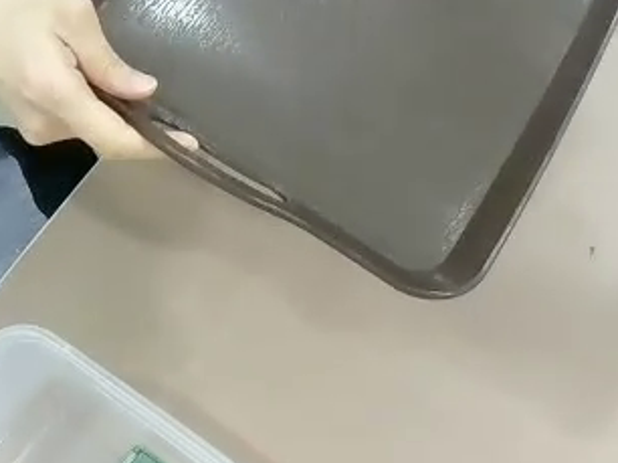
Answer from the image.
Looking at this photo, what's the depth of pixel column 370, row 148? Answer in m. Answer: Maybe 0.460 meters.
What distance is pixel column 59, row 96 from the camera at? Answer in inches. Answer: Maybe 14.7 inches.
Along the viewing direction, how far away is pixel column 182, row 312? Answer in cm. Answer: 58.1 centimeters.
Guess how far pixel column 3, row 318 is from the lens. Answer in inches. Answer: Somewhere near 22.2 inches.
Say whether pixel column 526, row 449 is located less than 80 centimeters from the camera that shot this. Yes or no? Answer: yes
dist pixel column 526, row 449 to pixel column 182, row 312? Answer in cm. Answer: Best guess: 30.8 centimeters.
